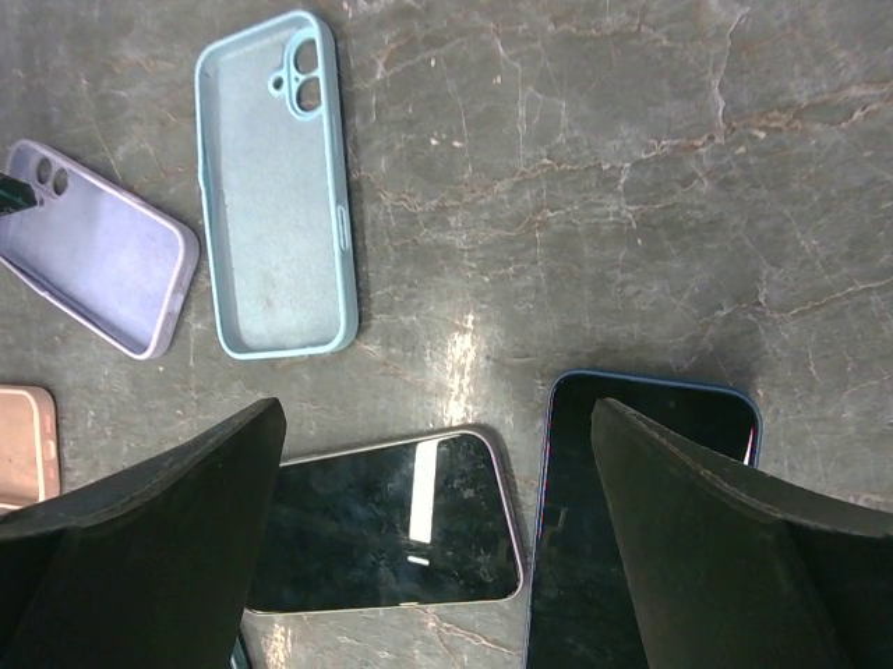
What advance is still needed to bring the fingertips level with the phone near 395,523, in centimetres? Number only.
0.9

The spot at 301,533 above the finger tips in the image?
no

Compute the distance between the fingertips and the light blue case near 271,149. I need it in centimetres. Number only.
17.0

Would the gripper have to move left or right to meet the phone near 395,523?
left

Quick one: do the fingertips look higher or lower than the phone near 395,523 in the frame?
higher

